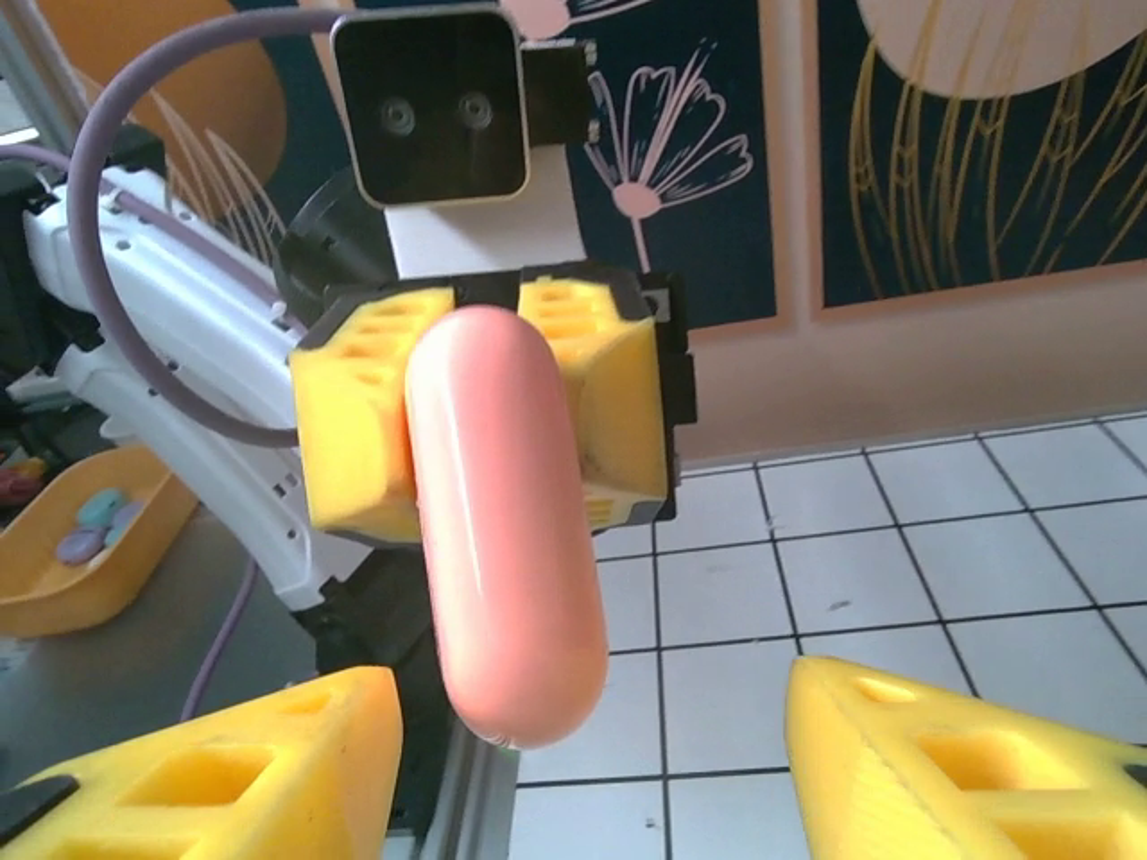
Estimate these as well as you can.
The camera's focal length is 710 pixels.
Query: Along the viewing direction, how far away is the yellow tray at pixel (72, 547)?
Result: About 76.1 centimeters
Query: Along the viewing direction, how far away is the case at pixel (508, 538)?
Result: About 8.4 centimeters
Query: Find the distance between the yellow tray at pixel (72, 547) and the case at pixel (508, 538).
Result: About 87.0 centimeters
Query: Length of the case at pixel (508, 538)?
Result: About 5.6 centimeters
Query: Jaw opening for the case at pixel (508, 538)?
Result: About 2.1 centimeters
